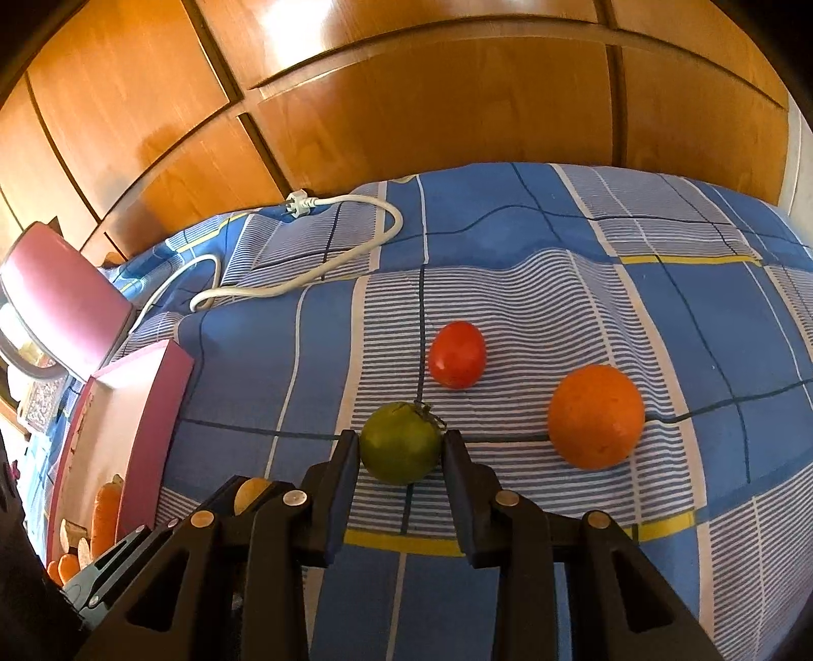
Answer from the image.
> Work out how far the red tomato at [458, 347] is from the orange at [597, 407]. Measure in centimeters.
Around 6.4 centimeters, point to point.
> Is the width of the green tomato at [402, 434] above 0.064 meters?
no
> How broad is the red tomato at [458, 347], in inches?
It's about 1.0 inches across.
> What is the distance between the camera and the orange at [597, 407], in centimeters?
I'd estimate 8.9 centimeters.
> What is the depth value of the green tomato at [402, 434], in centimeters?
Around 10.9 centimeters.
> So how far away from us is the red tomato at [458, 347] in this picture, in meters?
Somewhere near 0.134 meters.
